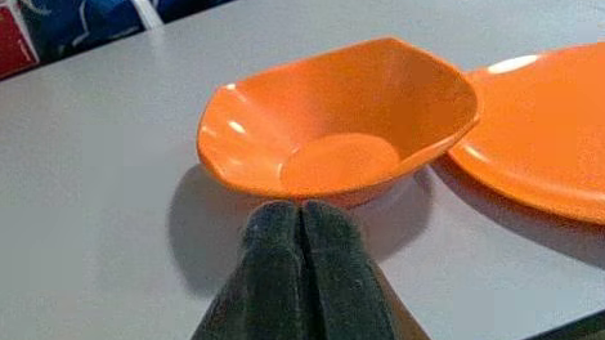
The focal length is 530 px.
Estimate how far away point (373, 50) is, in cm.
41.9
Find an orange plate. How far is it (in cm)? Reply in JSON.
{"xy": [331, 125], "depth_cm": 42.4}
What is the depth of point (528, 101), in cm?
40.1
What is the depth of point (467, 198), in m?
0.332
